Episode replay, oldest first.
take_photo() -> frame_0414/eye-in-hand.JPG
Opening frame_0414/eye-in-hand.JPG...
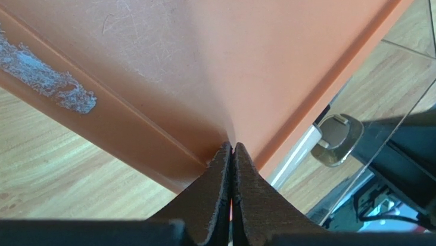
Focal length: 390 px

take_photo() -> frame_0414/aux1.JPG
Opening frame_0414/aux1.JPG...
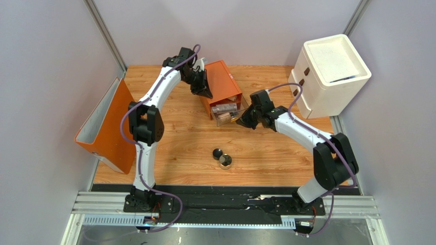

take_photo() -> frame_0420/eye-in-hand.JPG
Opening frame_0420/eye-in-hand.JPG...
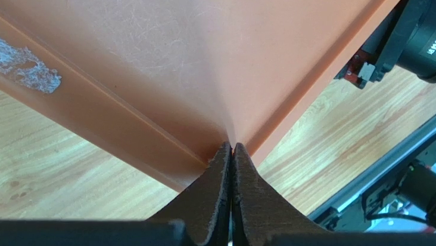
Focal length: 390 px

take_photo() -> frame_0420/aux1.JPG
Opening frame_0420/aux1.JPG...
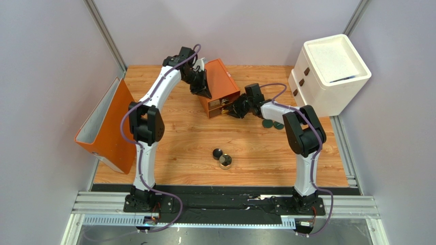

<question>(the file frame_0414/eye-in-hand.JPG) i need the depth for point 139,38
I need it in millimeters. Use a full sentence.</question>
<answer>Point 139,38 is at a depth of 107 mm.</answer>
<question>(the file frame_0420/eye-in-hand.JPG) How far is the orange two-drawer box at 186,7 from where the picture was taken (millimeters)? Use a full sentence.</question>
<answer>The orange two-drawer box at 186,7 is at a depth of 114 mm.</answer>
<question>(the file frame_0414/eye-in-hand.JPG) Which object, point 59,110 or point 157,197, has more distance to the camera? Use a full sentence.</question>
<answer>Looking at point 59,110 and point 157,197, the one further back is point 157,197.</answer>
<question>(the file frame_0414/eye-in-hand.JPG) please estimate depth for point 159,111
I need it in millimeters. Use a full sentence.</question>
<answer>The distance from the camera to point 159,111 comes out to 121 mm.</answer>
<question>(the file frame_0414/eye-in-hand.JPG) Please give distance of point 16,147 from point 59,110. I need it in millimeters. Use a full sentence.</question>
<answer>Point 16,147 and point 59,110 sit about 180 mm from each other.</answer>
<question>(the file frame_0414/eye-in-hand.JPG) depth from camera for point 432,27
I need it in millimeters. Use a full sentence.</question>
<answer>Looking through the camera, point 432,27 is about 507 mm away.</answer>
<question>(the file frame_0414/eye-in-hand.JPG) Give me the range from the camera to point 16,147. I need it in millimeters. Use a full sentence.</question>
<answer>The camera depth at point 16,147 is 253 mm.</answer>
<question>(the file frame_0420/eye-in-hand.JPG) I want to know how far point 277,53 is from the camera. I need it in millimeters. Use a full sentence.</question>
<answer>Point 277,53 is at a depth of 141 mm.</answer>
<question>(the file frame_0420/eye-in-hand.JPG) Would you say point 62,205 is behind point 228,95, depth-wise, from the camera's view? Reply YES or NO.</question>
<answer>YES.</answer>
